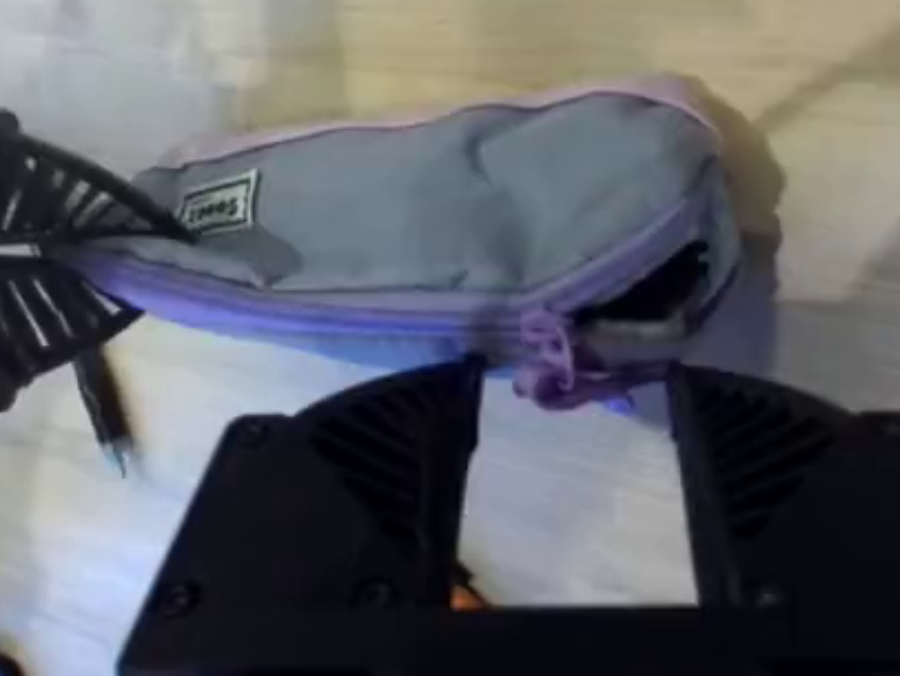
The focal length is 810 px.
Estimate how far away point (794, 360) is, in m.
0.27
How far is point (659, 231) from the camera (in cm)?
21.7
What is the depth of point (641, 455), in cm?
29.3
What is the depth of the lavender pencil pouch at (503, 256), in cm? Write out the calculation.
Physical size ≈ 16.9 cm
Edge pixels: (145, 307), (734, 224)
Apparent size = √((734 − 145)² + (307 − 224)²) = 595 px
Depth = focal length × physical size ÷ apparent size = 810 × 16.9 ÷ 595 = 23.0 cm
